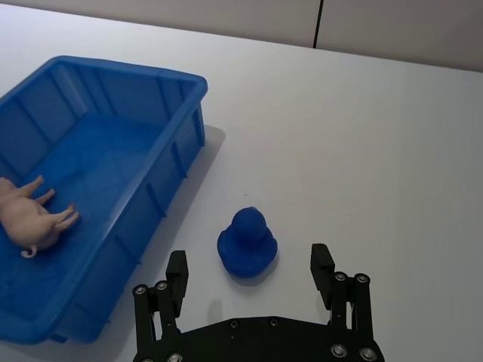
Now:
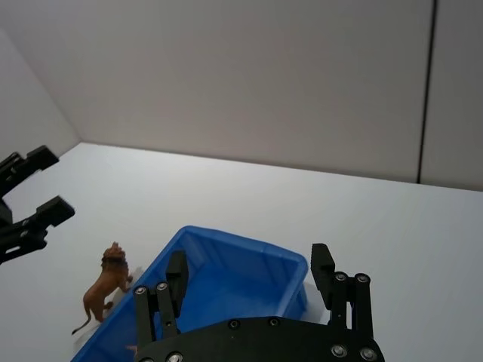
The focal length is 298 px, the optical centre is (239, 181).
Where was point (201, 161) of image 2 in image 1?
[81, 18]
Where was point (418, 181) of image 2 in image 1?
[314, 46]
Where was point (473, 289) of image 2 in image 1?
[350, 123]
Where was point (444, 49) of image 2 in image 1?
out of view
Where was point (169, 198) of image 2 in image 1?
[37, 54]
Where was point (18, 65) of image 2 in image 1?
out of view
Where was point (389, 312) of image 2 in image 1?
[281, 143]
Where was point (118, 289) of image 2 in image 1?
out of view
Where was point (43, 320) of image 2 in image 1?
out of view
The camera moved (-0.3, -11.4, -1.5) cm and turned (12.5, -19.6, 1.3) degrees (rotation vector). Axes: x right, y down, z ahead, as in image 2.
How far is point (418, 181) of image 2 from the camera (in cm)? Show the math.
Same point in image 1: (314, 46)
Lens distortion: small
Corrected for the turn = (314, 46) rotated by (-12.5, 19.6, -1.3) degrees = (424, 102)
Disparity in y = 102 - 181 = -79 px
Pixels from centre = 102 - 181 = -79 px
Depth = (focal length * move down - pixels from centre * move ahead) / disparity = (298 * (-11.4) - (-79) * (-1.5)) / (-79) = (-3397.2 - 118.5) / (-79) = -3515.7 / (-79) = 44.5 cm
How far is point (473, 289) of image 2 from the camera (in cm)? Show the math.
Same point in image 1: (350, 123)
Lens distortion: small
Corrected for the turn = (350, 123) rotated by (-12.5, 19.6, -1.3) degrees = (484, 180)
Disparity in y = 180 - 289 = -109 px
Pixels from centre = 180 - 181 = -1 px
Depth = (focal length * move down - pixels from centre * move ahead) / disparity = (298 * (-11.4) - (-1) * (-1.5)) / (-109) = (-3397.2 - 1.5) / (-109) = -3398.7 / (-109) = 31.2 cm
